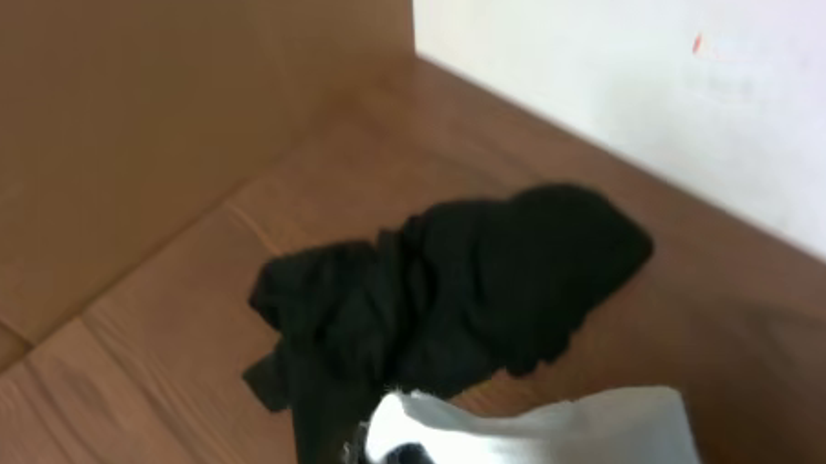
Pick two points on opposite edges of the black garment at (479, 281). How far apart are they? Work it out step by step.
True size ≈ 40.4 cm
Edge pixels: (249, 382), (626, 217)
Apparent size = √((626 - 249)² + (382 - 217)²) = 412 px
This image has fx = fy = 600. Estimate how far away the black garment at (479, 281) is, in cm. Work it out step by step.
Distance = focal length · true size / apparent size = 600 · 40.4 / 412 = 58.8 cm
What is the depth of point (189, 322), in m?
0.604
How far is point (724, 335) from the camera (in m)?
0.545
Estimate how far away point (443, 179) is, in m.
0.684
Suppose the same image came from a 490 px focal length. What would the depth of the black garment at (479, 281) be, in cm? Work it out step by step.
Distance = focal length · true size / apparent size = 490 · 40.4 / 412 = 48.0 cm
